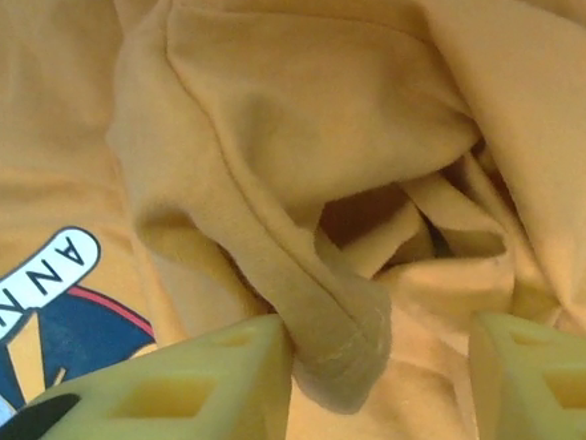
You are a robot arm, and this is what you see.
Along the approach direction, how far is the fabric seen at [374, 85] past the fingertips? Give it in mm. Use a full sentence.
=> The remaining forward travel before the fingers are even with the fabric seen at [374, 85] is 45 mm.
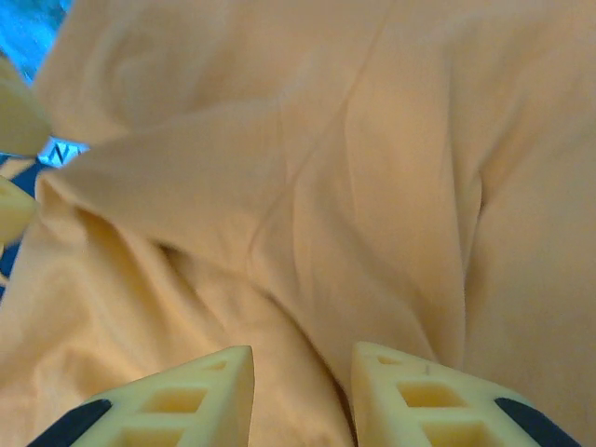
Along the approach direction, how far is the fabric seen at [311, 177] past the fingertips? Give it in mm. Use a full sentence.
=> The remaining forward travel before the fingers are even with the fabric seen at [311, 177] is 132 mm.
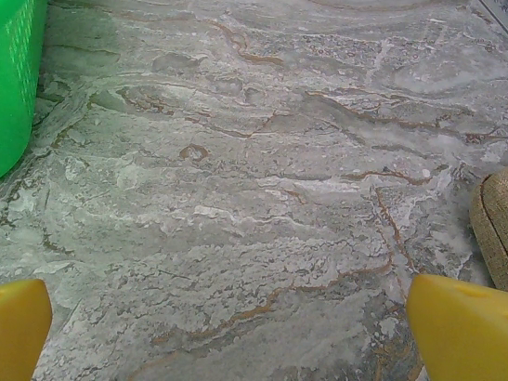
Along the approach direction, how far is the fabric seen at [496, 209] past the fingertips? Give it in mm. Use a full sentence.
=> The remaining forward travel before the fingers are even with the fabric seen at [496, 209] is 57 mm.
